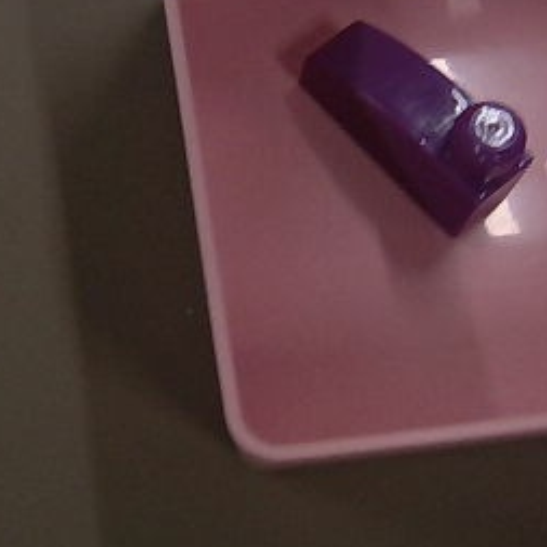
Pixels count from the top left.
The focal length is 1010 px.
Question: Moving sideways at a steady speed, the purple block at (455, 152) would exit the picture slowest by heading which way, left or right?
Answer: left

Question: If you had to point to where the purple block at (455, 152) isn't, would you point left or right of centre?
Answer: left

